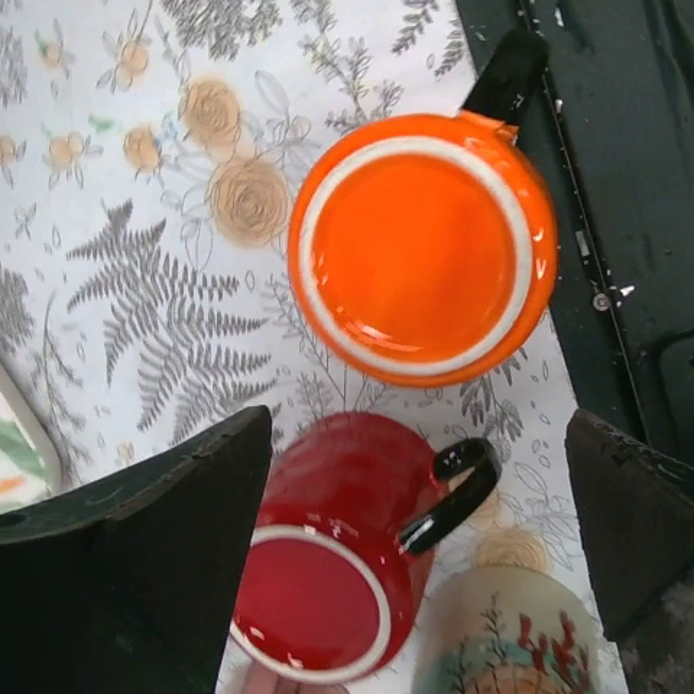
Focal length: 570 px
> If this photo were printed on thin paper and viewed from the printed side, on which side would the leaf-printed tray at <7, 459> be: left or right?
Left
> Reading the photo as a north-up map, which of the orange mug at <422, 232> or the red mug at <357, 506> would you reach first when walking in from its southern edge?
The red mug
